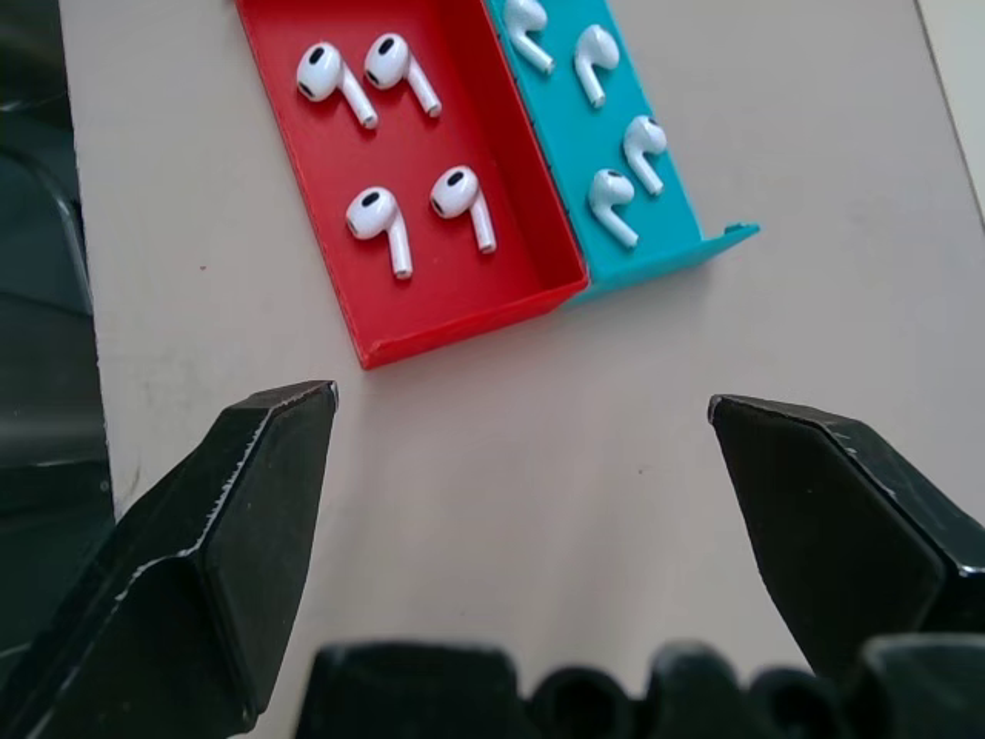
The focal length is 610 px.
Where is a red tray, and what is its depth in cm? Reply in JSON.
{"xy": [464, 293], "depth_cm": 20.7}
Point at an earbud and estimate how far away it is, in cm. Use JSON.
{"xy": [374, 211], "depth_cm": 19.3}
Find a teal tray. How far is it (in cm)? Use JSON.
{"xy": [579, 137], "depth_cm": 23.2}
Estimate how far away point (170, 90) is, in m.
0.196
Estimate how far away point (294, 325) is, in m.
0.192
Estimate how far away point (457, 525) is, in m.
0.190
